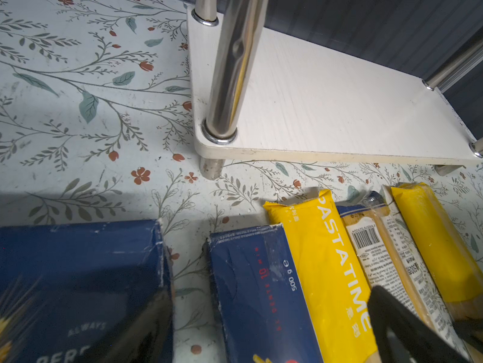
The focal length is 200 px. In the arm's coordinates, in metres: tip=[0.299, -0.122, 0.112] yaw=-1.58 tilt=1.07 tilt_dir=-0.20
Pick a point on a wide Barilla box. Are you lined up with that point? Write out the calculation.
Wide Barilla box: pixel (255, 288)
Where the gripper would land if lowered vertically: (236, 307)
Error right in the picture ≈ 0.014 m
Error up in the picture ≈ 0.012 m
Picture right, in the arm's axes = (cos(yaw), sin(yaw)) = (cos(-1.58), sin(-1.58)) = (-0.009, -1.000)
Picture up, in the arm's axes = (-sin(yaw), cos(yaw)) = (1.000, -0.009)
Move = error right × picture right + error up × picture up = 0.014 × (-0.009, -1.000) + 0.012 × (1.000, -0.009) = (0.012, -0.014) m
Target = tip + move = (0.299, -0.122) + (0.012, -0.014) = (0.311, -0.136) m
Length of the move = √(0.012² + (-0.014)²) = 0.018 m
Lined up (within 0.02 m)? 0.018 < 0.02, so yes
